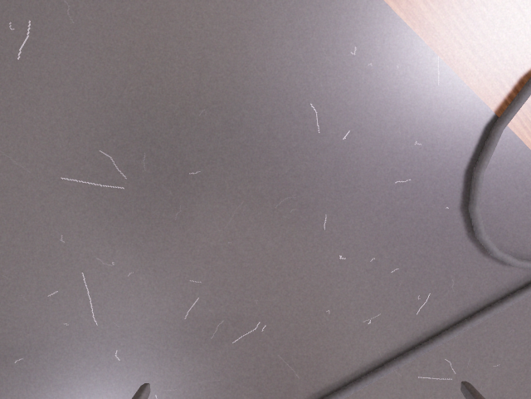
how to center the jaws on the surface at 133,320? left or right, up or down, how much
Tell me briefly.
=> Slide 73 mm left and 2 mm up.
tool tip to the surface at 218,362, distance please
Tell me briefly.
=> Close to 72 mm.
Tell me the distance from the viewpoint to the surface at 133,320. Tell me briefly.
=> I'd estimate 177 mm.
